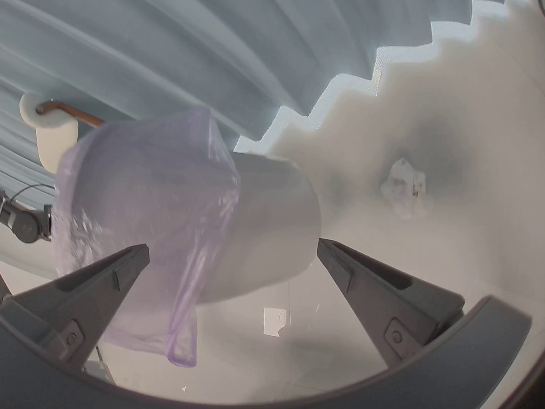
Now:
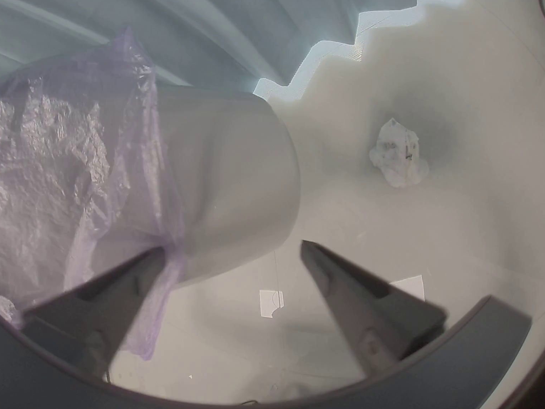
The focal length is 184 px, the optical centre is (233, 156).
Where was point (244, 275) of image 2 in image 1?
[256, 293]
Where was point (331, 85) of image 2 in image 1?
[348, 118]
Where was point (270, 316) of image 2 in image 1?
[274, 333]
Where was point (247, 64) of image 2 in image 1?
[270, 93]
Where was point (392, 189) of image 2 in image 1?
[399, 221]
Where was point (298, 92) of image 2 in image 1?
[316, 123]
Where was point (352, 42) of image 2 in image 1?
[369, 77]
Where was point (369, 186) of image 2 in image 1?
[379, 217]
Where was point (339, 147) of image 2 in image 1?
[353, 179]
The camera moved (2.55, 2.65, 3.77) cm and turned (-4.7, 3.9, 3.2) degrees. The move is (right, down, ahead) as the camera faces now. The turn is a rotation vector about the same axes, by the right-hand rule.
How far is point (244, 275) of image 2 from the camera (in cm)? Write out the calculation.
In image 1: (256, 293)
Lens distortion: too large to triangulate
Estimated depth ≈ 45.7 cm
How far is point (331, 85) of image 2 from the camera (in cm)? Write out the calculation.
In image 1: (348, 118)
Lens distortion: too large to triangulate
Estimated depth ≈ 45.4 cm
